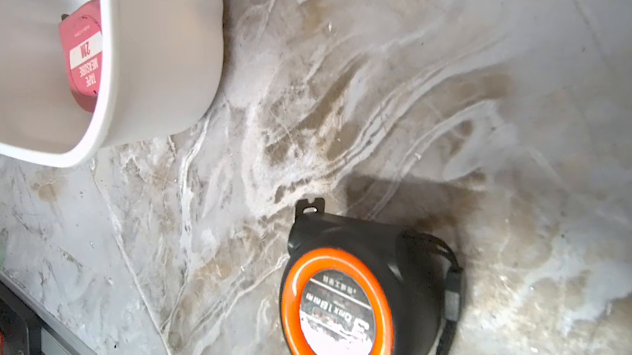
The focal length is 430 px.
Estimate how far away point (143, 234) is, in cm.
26.6
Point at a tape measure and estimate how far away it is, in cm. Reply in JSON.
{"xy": [368, 301], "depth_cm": 13.4}
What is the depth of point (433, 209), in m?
0.157
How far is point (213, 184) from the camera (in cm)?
22.4
